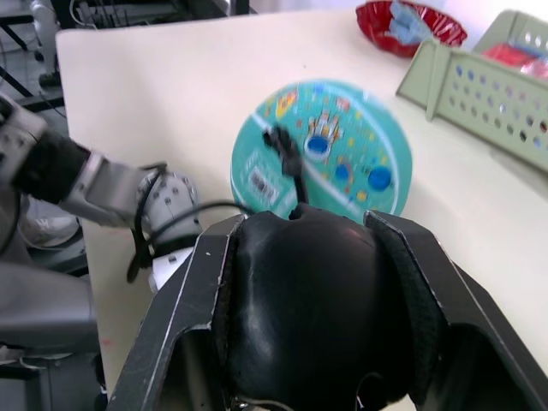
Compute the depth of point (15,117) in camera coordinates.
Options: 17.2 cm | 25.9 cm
25.9 cm
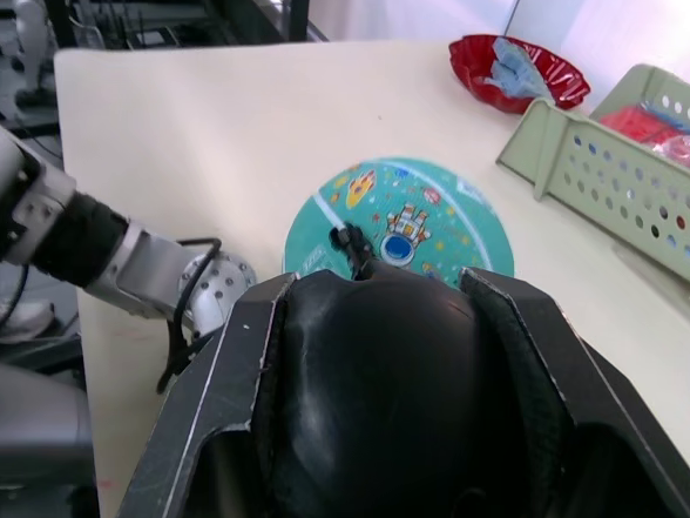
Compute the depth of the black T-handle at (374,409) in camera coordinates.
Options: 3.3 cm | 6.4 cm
6.4 cm
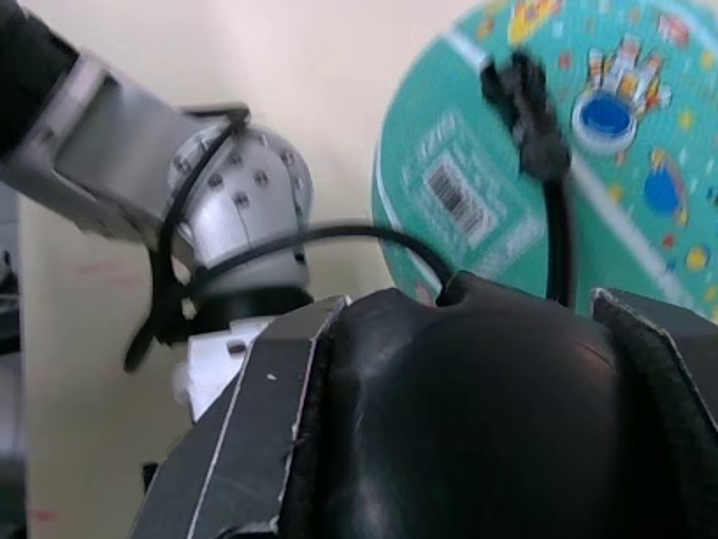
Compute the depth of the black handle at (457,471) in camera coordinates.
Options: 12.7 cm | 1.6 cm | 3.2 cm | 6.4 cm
6.4 cm
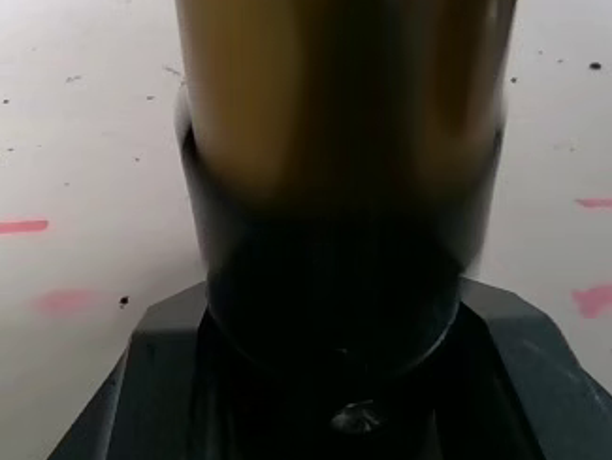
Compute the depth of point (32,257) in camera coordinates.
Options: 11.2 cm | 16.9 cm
11.2 cm
